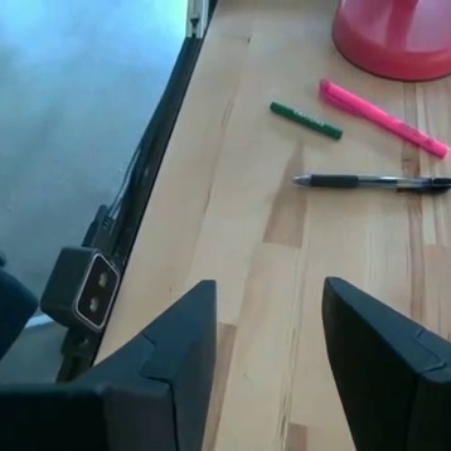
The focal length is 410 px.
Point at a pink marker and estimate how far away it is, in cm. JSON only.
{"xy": [354, 105], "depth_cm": 38.2}
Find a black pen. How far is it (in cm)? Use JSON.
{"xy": [326, 180], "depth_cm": 34.1}
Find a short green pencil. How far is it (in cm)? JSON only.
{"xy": [295, 116], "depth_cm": 38.2}
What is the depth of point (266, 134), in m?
0.38
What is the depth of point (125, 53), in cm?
161.0
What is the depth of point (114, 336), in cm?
29.1
